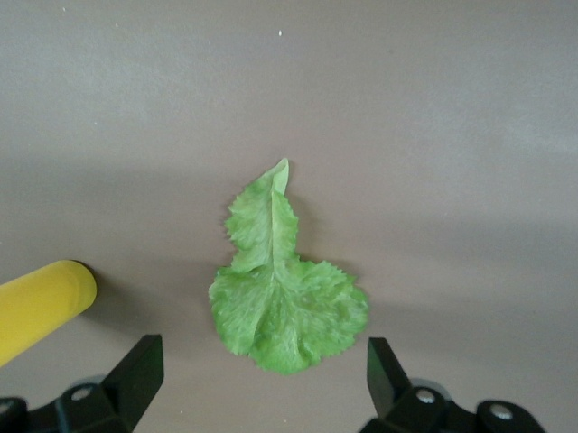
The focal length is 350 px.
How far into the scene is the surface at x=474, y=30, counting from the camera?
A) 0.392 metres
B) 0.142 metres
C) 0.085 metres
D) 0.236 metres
D
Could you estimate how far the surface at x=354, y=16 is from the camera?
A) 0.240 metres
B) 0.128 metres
A
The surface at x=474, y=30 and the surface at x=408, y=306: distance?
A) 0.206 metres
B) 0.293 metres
A
